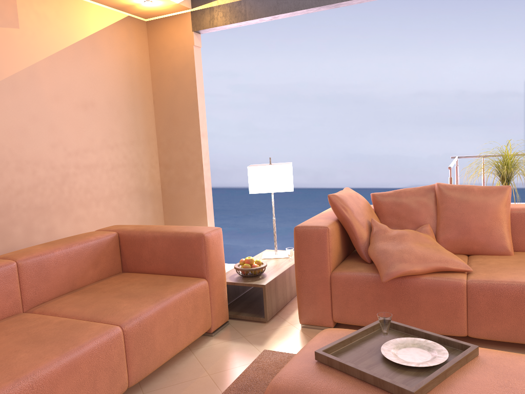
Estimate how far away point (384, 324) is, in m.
1.847
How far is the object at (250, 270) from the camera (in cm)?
321.6
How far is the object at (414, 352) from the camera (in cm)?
169.7
